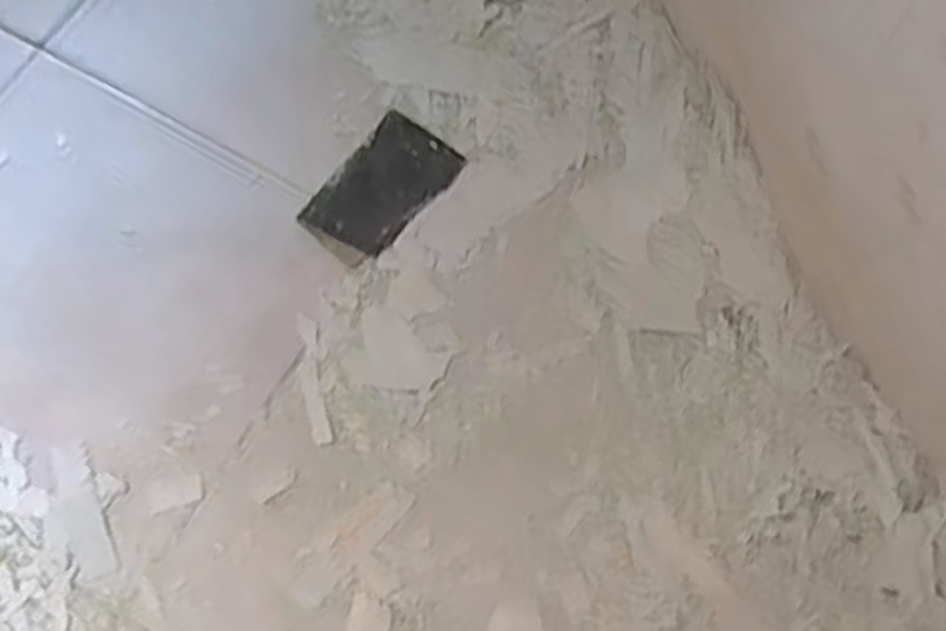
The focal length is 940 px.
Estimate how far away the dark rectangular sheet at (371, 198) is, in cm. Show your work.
Opposite edges: (432, 134), (329, 251)
Real span ≈ 11.0 cm
Apparent span = √((432 - 329)² + (251 - 134)²) = 156 px
Distance = focal length × real span / apparent span = 940 × 11.0 / 156 = 66.3 cm
